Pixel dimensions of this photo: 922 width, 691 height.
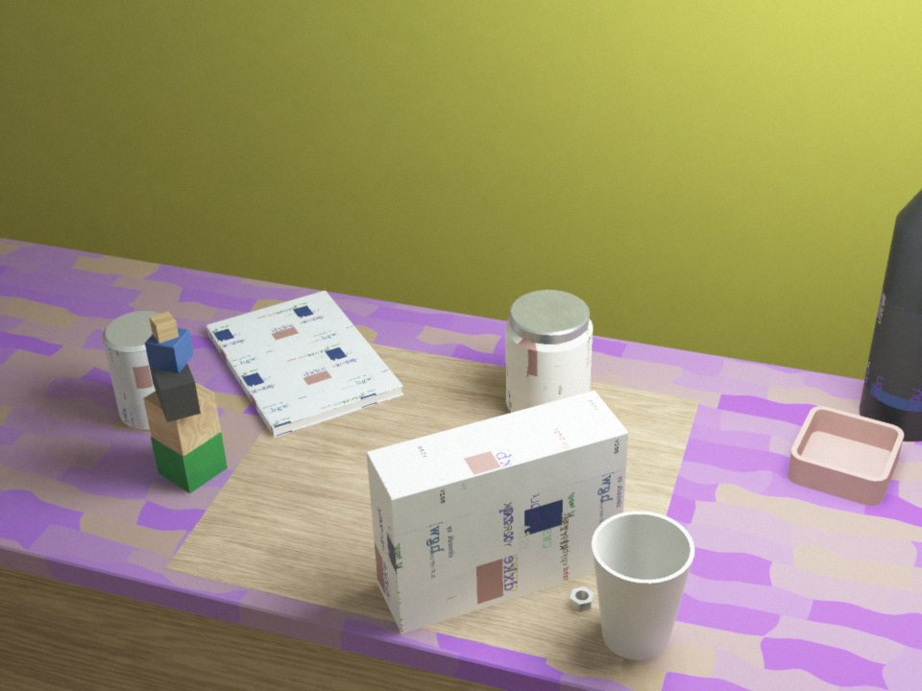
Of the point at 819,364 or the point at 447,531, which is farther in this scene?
the point at 819,364

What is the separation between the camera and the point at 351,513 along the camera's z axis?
4.145ft

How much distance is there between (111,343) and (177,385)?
0.146 m

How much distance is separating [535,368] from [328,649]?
83.5 cm

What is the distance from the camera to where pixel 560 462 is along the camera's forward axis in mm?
1093

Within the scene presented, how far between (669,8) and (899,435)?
1.852 feet

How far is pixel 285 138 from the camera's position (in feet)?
5.852

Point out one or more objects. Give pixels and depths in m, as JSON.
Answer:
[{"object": "book", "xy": [303, 363], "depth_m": 1.450}, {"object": "cube", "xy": [184, 428], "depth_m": 1.252}]

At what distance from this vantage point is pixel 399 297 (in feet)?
6.160

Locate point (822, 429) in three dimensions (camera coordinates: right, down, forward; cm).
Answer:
(37.6, 8.7, 134.2)

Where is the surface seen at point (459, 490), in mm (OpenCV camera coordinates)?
(-1, 120, 1066)

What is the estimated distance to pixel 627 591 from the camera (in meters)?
1.046

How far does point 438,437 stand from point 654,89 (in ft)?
2.157

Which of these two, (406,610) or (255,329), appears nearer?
(406,610)

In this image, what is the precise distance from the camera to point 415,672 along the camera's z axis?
192.7 centimetres

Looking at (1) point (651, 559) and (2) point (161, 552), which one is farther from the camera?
(2) point (161, 552)

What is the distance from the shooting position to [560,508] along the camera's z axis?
1.124 m

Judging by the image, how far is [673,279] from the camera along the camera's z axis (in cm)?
171.2
